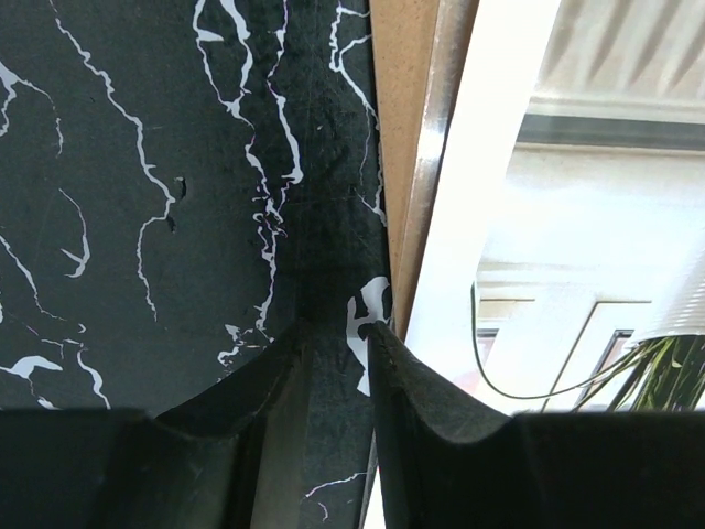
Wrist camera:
The range offset of the point at <47, 363> beyond the point at <17, 81> is 47 mm.
Between the point at <326, 443> and the point at <637, 77>, the one more in the foreground is the point at <637, 77>.
Of the point at <487, 265> and the point at <694, 24>, the more distant from the viewpoint is the point at <487, 265>.
